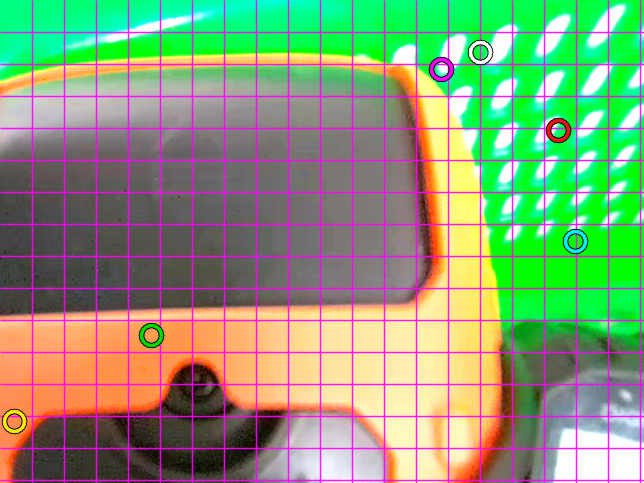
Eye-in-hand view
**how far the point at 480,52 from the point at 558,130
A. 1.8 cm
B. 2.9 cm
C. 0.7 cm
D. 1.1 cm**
B. 2.9 cm

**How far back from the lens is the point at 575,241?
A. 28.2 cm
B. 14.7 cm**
B. 14.7 cm

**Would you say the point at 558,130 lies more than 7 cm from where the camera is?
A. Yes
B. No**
A. Yes

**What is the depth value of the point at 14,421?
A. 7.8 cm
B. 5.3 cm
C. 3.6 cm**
B. 5.3 cm

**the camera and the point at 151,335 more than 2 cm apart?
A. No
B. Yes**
B. Yes

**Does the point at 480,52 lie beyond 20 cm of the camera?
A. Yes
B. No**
B. No

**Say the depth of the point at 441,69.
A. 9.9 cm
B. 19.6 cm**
A. 9.9 cm

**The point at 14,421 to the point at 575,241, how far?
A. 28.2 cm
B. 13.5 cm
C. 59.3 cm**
B. 13.5 cm

